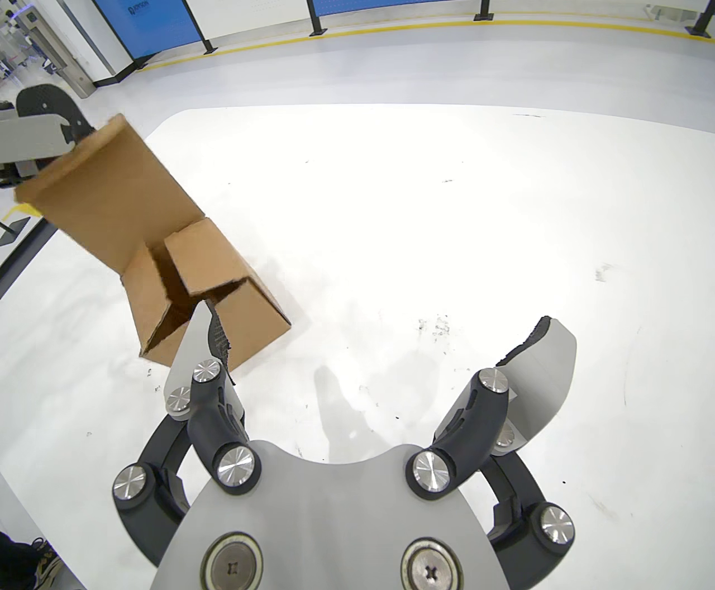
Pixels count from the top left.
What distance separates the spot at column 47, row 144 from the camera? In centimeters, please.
The camera is 18.1 cm from the spot at column 47, row 144.
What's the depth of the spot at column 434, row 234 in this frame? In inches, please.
Close to 9.8 in.
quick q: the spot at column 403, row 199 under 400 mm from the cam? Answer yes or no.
yes
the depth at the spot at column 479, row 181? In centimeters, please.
26.4 cm, roughly.
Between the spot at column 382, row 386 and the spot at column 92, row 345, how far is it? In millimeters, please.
Somewhere around 306 mm.
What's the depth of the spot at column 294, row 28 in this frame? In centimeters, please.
It's roughly 238.0 cm from the lens.
